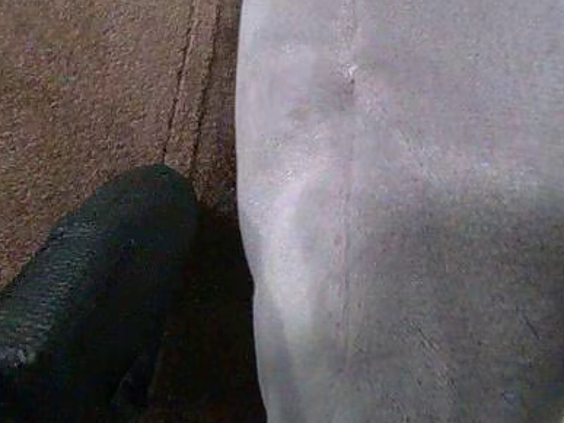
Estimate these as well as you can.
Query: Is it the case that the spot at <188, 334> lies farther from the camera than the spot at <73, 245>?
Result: Yes.
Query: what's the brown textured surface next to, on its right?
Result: a light grey seamed surface
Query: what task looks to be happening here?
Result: No clear task is visible, just a close view of a grey surface and a brown textured one.
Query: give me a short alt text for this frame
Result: Dark rounded object beside pale grey seamed surface
